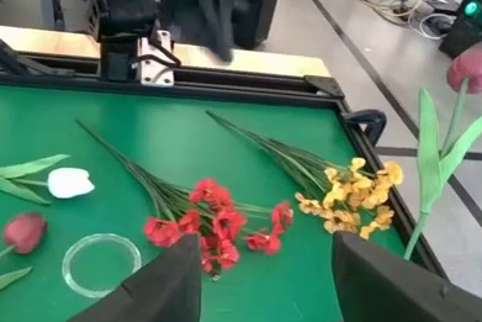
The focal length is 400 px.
**Question:** Which is nearer the gripper: the maroon tulip at (475, 66), or the green stem at (6, 251)?
**Answer:** maroon tulip

**Question:** Euclidean distance, fingertips → the red tulip bud at (25, 227) in centimetres?
**Answer:** 34.8

